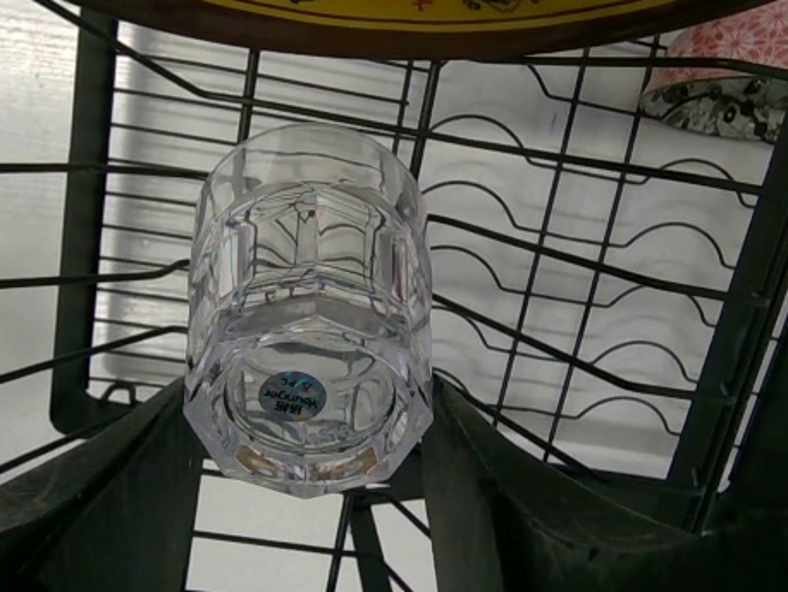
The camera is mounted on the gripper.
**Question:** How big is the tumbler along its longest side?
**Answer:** 7.7 cm.

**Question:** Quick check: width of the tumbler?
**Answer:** 4.6 cm.

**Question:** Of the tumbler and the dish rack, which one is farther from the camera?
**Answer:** The dish rack.

